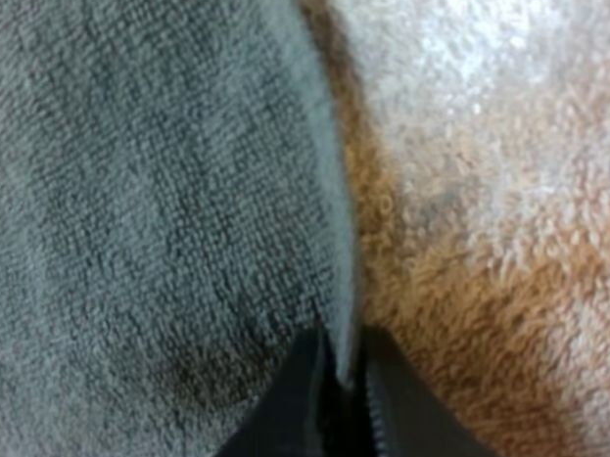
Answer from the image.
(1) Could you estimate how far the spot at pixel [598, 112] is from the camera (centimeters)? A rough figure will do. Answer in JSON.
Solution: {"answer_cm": 10}
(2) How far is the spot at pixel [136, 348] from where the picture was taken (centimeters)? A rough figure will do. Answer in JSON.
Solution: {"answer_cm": 15}
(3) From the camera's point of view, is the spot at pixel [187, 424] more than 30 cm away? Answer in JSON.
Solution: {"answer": false}
